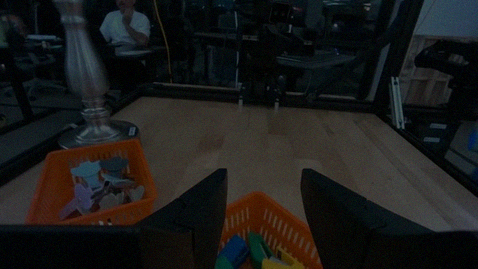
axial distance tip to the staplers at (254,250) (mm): 91
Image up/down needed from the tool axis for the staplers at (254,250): down
